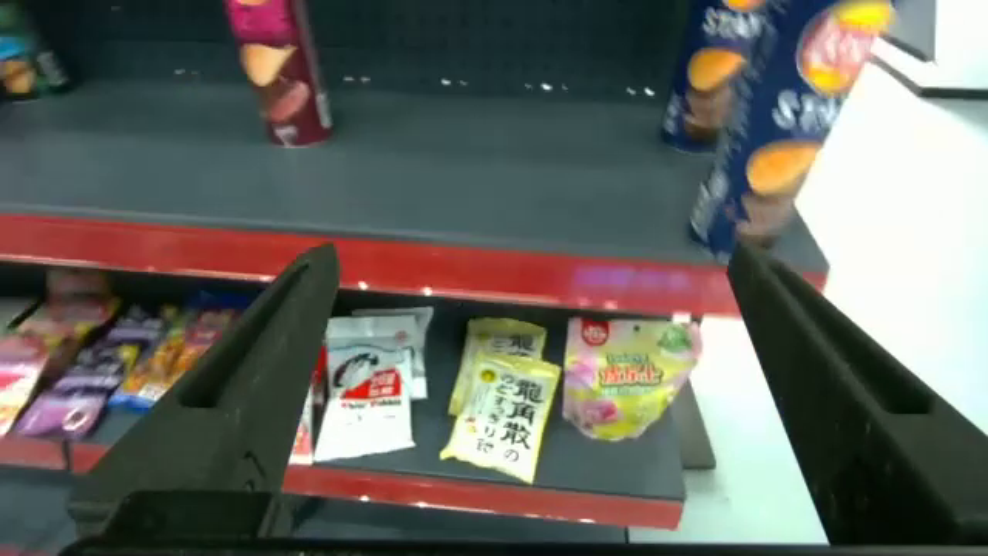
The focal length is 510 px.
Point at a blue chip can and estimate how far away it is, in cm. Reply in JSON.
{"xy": [811, 54], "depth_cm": 27.4}
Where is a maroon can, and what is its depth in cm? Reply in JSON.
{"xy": [269, 23], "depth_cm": 43.0}
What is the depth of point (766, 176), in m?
0.328
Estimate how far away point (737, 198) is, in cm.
34.5
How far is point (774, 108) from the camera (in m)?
0.300
